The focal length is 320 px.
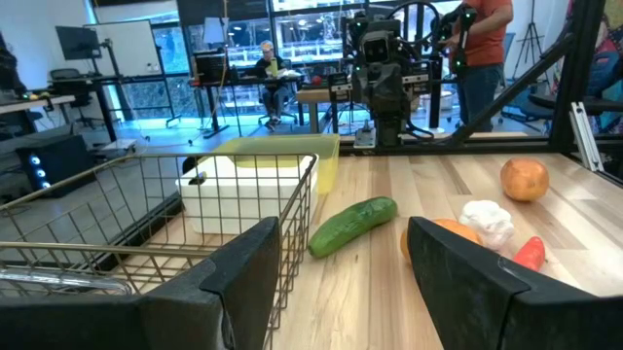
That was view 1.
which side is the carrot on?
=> Right.
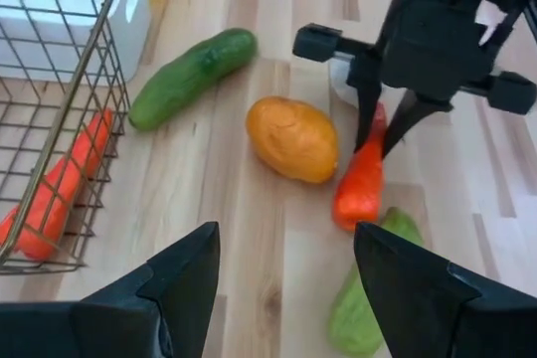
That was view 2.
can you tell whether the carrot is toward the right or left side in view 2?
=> Right.
